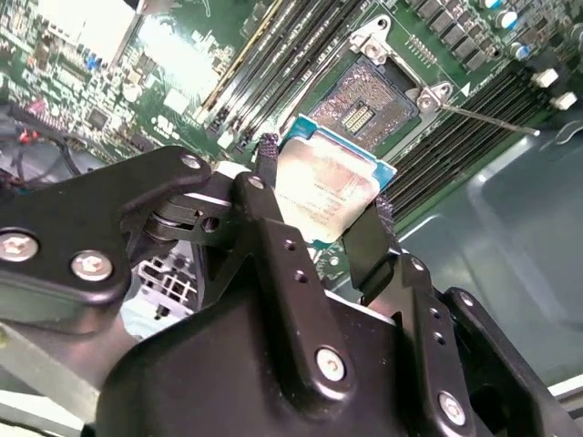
[request] Order the spot at (468, 296) and the spot at (244, 92) by distance to the camera: which is closest? Reply in plain English.
[reply] When the spot at (468, 296) and the spot at (244, 92) are compared by distance to the camera, the closer is the spot at (468, 296).
[request] How long would a straight line from the spot at (236, 341) to the spot at (479, 220) be? Reply in plain English.
[reply] The straight-line distance between the spot at (236, 341) and the spot at (479, 220) is 209 millimetres.
[request] Estimate the distance that separates the spot at (468, 296) and the spot at (444, 319). Reply in plain English.
[reply] The real-world distance between the spot at (468, 296) and the spot at (444, 319) is approximately 26 millimetres.
[request] What's the z-distance of the spot at (164, 58) from the camera? Reply in plain English.
[reply] The distance from the camera to the spot at (164, 58) is 218 millimetres.
[request] Could you estimate how far the spot at (236, 341) is from the camera? Reply in plain English.
[reply] Relative to the camera, the spot at (236, 341) sits at a depth of 65 millimetres.
[request] What is the true 3D distance from the spot at (164, 58) to the spot at (244, 92)? Reply in plain English.
[reply] The estimated distance from the spot at (244, 92) to the spot at (164, 58) is 52 millimetres.
[request] I'm trying to figure out if the spot at (197, 232) or the spot at (479, 220) is closer to the camera. Which? Reply in plain English.
[reply] Weighing the spot at (197, 232) against the spot at (479, 220) for camera distance, the nearer is the spot at (197, 232).
